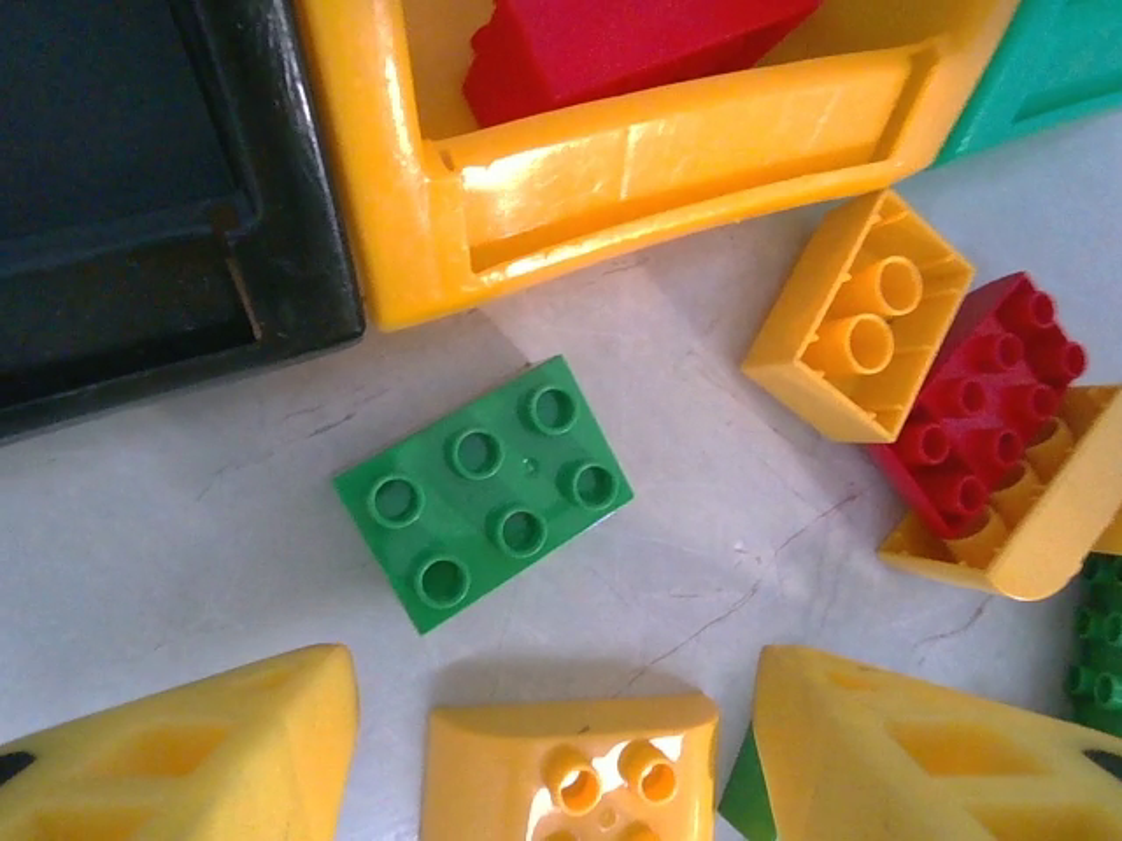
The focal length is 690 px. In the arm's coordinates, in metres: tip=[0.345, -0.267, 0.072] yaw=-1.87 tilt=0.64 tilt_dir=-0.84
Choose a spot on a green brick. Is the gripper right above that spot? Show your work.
Green brick: at (482, 493)
Spot straight below the gripper: (465, 614)
Error right in the image ≈ -0.003 m
Error up in the image ≈ 0.025 m
Image right, in the arm's axes = (cos(yaw), sin(yaw)) = (cos(-1.87), sin(-1.87)) = (-0.295, -0.956)
Image up, in the arm's axes = (-sin(yaw), cos(yaw)) = (0.956, -0.295)
Move = error right × image right + error up × image up = -0.003 × (-0.295, -0.956) + 0.025 × (0.956, -0.295) = (0.025, -0.005) m
Goal = tip + move = (0.345, -0.267) + (0.025, -0.005) = (0.370, -0.272) m
Length of the move = √(0.025² + (-0.005)²) = 0.025 m
Lined up (within 0.02 m)? 0.025 ≥ 0.02, so no
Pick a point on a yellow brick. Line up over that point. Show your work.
Yellow brick: at (570, 759)
Spot straight below the gripper: (465, 614)
Error right in the image ≈ 0.015 m
Error up in the image ≈ -0.024 m
Image right, in the arm's axes = (cos(yaw), sin(yaw)) = (cos(-1.87), sin(-1.87)) = (-0.295, -0.956)
Image up, in the arm's axes = (-sin(yaw), cos(yaw)) = (0.956, -0.295)
Move = error right × image right + error up × image up = 0.015 × (-0.295, -0.956) + (-0.024) × (0.956, -0.295) = (-0.027, -0.007) m
Goal = tip + move = (0.345, -0.267) + (-0.027, -0.007) = (0.318, -0.274) m
Length of the move = √((-0.027)² + (-0.007)²) = 0.028 m
Lined up already (within 0.02 m)? 0.028 ≥ 0.02, so no
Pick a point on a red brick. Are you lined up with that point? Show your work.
Red brick: at (614, 42)
Spot straight below the gripper: (465, 614)
Error right in the image ≈ 0.015 m
Error up in the image ≈ 0.101 m
Image right, in the arm's axes = (cos(yaw), sin(yaw)) = (cos(-1.87), sin(-1.87)) = (-0.295, -0.956)
Image up, in the arm's axes = (-sin(yaw), cos(yaw)) = (0.956, -0.295)
Move = error right × image right + error up × image up = 0.015 × (-0.295, -0.956) + 0.101 × (0.956, -0.295) = (0.092, -0.044) m
Goal = tip + move = (0.345, -0.267) + (0.092, -0.044) = (0.437, -0.311) m
Length of the move = √(0.092² + (-0.044)²) = 0.102 m
Lined up (within 0.02 m)? 0.102 ≥ 0.02, so no
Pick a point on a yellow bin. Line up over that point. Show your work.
Yellow bin: at (667, 158)
Spot straight below the gripper: (465, 614)
Error right in the image ≈ 0.022 m
Error up in the image ≈ 0.080 m
Image right, in the arm's axes = (cos(yaw), sin(yaw)) = (cos(-1.87), sin(-1.87)) = (-0.295, -0.956)
Image up, in the arm's axes = (-sin(yaw), cos(yaw)) = (0.956, -0.295)
Move = error right × image right + error up × image up = 0.022 × (-0.295, -0.956) + 0.080 × (0.956, -0.295) = (0.070, -0.045) m
Goal = tip + move = (0.345, -0.267) + (0.070, -0.045) = (0.415, -0.312) m
Length of the move = √(0.070² + (-0.045)²) = 0.083 m
Lined up already (within 0.02 m)? 0.083 ≥ 0.02, so no
